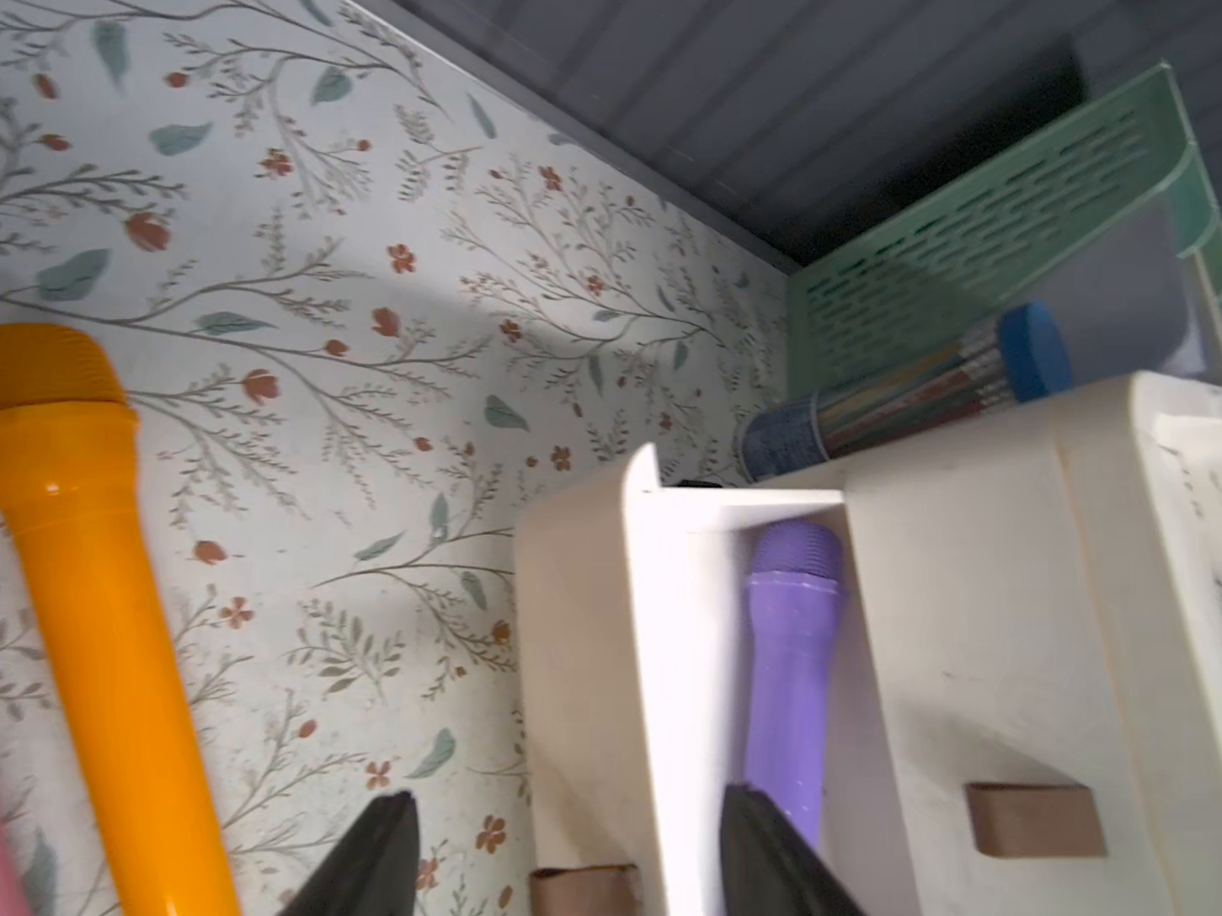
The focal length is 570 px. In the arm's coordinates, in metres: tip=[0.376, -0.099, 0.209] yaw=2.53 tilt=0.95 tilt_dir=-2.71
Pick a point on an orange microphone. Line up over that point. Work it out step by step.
Orange microphone: at (44, 435)
Where the gripper would land: (304, 744)
Offset right in the picture ≈ -0.100 m
Offset up in the picture ≈ 0.092 m
Picture right, in the arm's axes = (cos(yaw), sin(yaw)) = (cos(2.53), sin(2.53)) = (-0.819, 0.574)
Picture up, in the arm's axes = (-sin(yaw), cos(yaw)) = (-0.574, -0.819)
Move = offset right * picture right + offset up * picture up = -0.100 * (-0.819, 0.574) + 0.092 * (-0.574, -0.819) = (0.029, -0.133) m
Goal = tip + move = (0.376, -0.099) + (0.029, -0.133) = (0.405, -0.232) m
Length of the move = sqrt(0.029^2 + (-0.133)^2) = 0.136 m
Lined up already (within 0.02 m)? 0.136 >= 0.02, so no
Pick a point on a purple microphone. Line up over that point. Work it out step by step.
Purple microphone: at (796, 555)
Where the gripper would land: (304, 744)
Offset right in the picture ≈ 0.186 m
Offset up in the picture ≈ 0.079 m
Picture right, in the arm's axes = (cos(yaw), sin(yaw)) = (cos(2.53), sin(2.53)) = (-0.819, 0.574)
Picture up, in the arm's axes = (-sin(yaw), cos(yaw)) = (-0.574, -0.819)
Move = offset right * picture right + offset up * picture up = 0.186 * (-0.819, 0.574) + 0.079 * (-0.574, -0.819) = (-0.198, 0.042) m
Goal = tip + move = (0.376, -0.099) + (-0.198, 0.042) = (0.178, -0.057) m
Length of the move = sqrt((-0.198)^2 + 0.042^2) = 0.202 m
Lined up already (within 0.02 m)? 0.202 >= 0.02, so no
